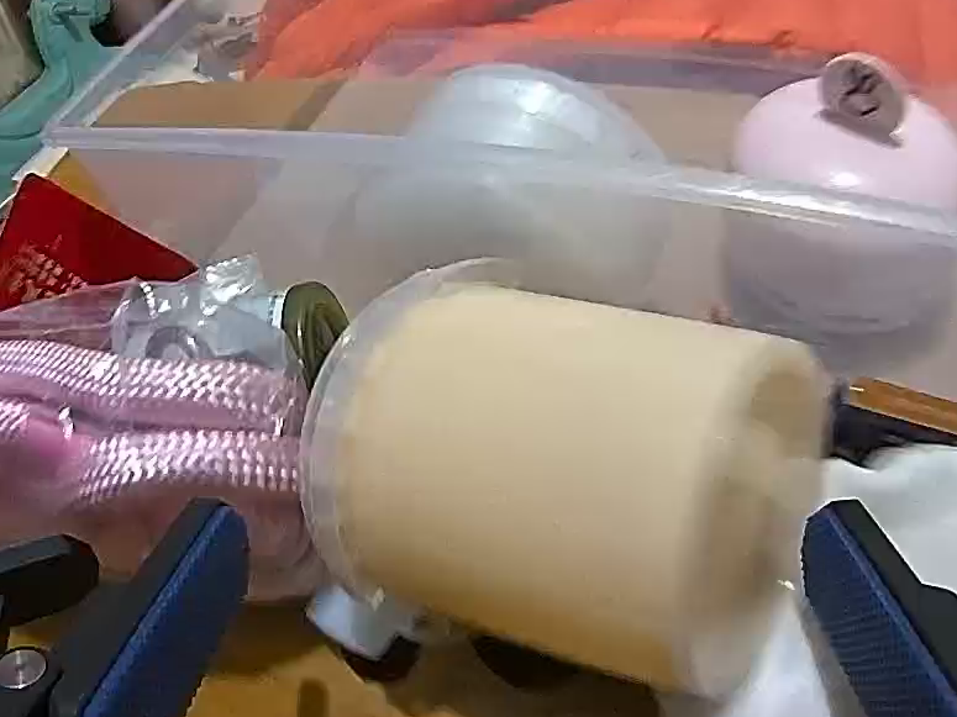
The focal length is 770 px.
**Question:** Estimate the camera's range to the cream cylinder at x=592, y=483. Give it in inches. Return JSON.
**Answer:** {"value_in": 3.6}

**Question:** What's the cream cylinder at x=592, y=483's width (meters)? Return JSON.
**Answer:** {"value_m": 0.051}

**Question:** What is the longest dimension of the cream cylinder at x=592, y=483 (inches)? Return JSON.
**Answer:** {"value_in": 3.0}

